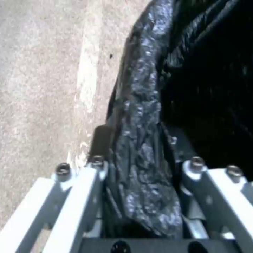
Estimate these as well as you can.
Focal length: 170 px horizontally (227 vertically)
The glossy black bag at pixel x=144, y=105 sits 10.5 centimetres from the camera.
The depth of the spot at x=15, y=174 is 30.7 centimetres.
The camera's distance to the spot at x=163, y=196 comes out to 8.9 centimetres.
